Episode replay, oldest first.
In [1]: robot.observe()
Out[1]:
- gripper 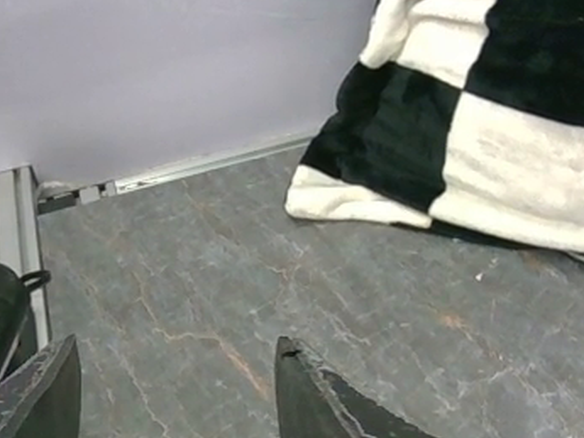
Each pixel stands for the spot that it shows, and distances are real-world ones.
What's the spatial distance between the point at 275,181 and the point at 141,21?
8.4 inches
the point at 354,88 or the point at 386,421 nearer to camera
the point at 386,421
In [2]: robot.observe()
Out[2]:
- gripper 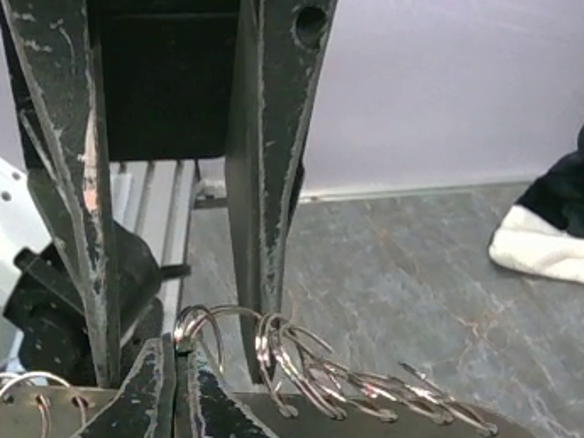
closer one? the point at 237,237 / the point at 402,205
the point at 237,237
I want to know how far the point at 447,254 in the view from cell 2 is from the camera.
24.2 inches
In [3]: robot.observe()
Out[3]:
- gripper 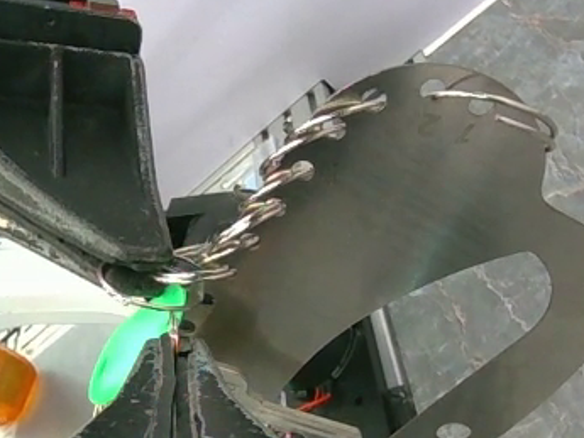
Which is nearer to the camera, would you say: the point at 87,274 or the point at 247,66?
the point at 87,274
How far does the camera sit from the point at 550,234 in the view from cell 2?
23.9 inches
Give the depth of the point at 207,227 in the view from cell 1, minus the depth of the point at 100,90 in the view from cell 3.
20.1 inches
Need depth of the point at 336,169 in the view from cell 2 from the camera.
30.1 inches
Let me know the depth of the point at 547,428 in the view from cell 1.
21.9 inches
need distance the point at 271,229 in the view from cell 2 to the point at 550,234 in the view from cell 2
19.1 inches
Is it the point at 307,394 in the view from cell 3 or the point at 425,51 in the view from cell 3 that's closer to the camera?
the point at 307,394 in the view from cell 3
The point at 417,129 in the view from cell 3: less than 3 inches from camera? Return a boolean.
false
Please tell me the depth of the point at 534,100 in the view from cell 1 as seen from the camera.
23.9 inches
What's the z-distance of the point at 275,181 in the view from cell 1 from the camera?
30.1 inches
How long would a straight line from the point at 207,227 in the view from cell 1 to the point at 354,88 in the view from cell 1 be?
7.6 inches
